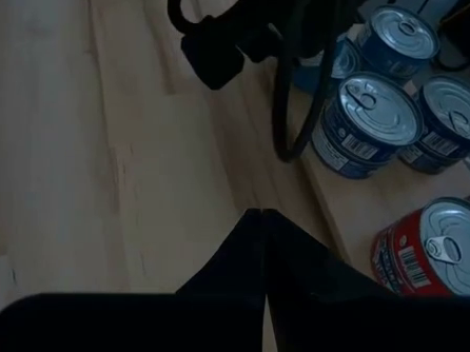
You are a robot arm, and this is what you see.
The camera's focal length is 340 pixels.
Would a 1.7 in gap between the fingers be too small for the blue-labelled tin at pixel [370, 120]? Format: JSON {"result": true}
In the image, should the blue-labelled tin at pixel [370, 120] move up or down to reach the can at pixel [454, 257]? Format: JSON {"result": "down"}
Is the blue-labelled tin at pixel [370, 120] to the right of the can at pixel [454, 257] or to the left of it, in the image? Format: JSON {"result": "left"}
